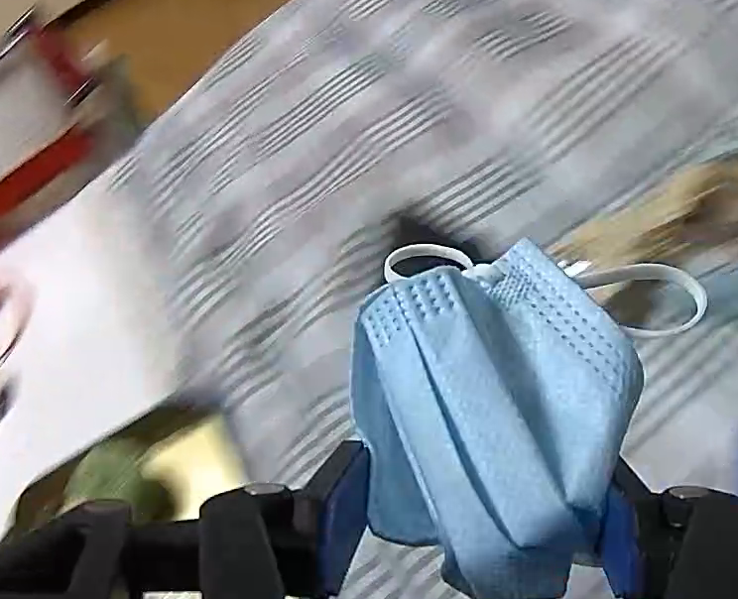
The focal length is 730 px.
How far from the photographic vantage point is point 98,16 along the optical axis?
92.84 inches

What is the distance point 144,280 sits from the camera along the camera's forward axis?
69.2cm

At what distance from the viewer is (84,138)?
0.86m

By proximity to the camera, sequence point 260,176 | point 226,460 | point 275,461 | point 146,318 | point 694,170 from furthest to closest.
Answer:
1. point 146,318
2. point 260,176
3. point 226,460
4. point 275,461
5. point 694,170

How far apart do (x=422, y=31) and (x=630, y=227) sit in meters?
0.32

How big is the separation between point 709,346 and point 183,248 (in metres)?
0.42

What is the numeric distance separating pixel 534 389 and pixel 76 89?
1.02 meters

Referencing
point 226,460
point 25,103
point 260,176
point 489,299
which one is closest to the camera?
point 489,299

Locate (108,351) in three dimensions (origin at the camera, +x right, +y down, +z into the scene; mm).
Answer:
(-241, 48, 654)

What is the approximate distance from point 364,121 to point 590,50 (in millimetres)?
177

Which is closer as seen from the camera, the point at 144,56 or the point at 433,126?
the point at 433,126

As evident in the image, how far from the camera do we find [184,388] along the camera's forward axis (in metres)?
0.52

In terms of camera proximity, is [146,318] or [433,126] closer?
[433,126]

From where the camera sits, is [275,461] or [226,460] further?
[226,460]

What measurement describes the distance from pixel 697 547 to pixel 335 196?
0.45 metres

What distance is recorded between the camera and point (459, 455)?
0.404 ft

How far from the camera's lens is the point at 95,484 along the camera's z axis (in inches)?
18.57

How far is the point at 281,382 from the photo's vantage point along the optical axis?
45.0 centimetres

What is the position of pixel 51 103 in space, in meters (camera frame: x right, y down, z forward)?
(-0.390, -0.229, 0.816)

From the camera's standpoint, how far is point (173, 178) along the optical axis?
66.4 cm

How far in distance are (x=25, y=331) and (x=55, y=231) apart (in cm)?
15.6

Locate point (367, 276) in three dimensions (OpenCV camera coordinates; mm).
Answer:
(-1, -14, 458)

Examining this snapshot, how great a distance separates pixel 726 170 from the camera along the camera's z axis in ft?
1.15
